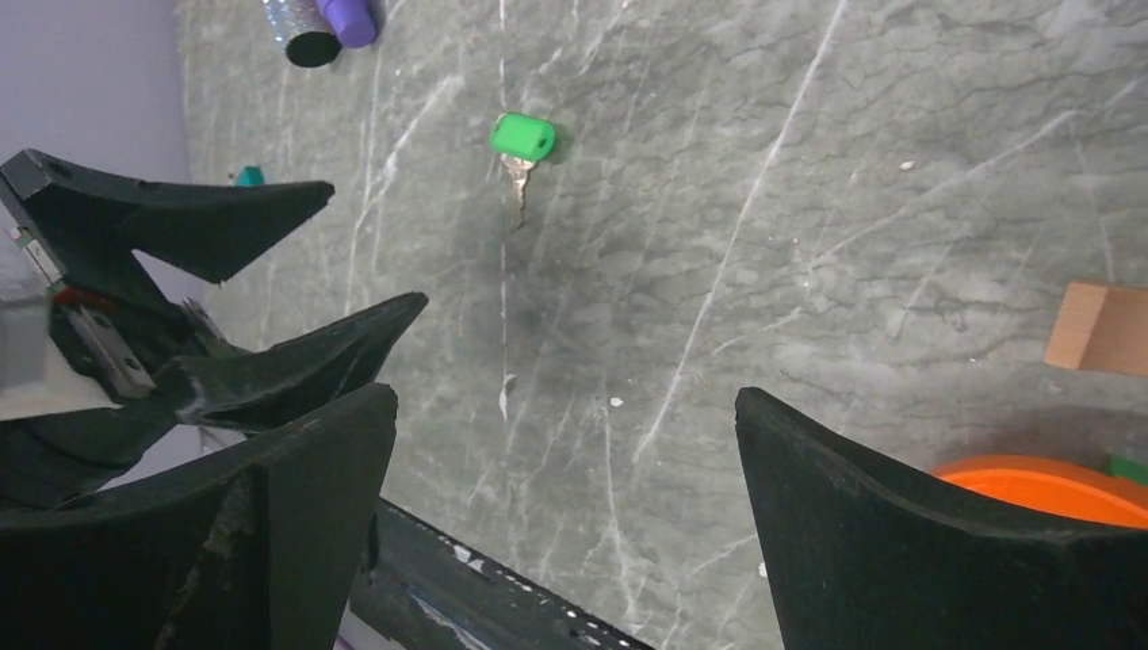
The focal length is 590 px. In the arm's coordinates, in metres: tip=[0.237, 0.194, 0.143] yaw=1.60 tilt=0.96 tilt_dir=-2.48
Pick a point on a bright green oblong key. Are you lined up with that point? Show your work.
Bright green oblong key: at (524, 134)
Where the gripper would land if lowered straight down: (776, 330)
Error right in the picture ≈ -0.134 m
Error up in the picture ≈ 0.092 m
Picture right, in the arm's axes = (cos(yaw), sin(yaw)) = (cos(1.60), sin(1.60)) = (-0.029, 1.000)
Picture up, in the arm's axes = (-sin(yaw), cos(yaw)) = (-1.000, -0.029)
Move = error right × picture right + error up × picture up = -0.134 × (-0.029, 1.000) + 0.092 × (-1.000, -0.029) = (-0.088, -0.137) m
Goal = tip + move = (0.237, 0.194) + (-0.088, -0.137) = (0.149, 0.057) m
Length of the move = √((-0.088)² + (-0.137)²) = 0.163 m
Lined up (within 0.02 m)? 0.163 ≥ 0.02, so no
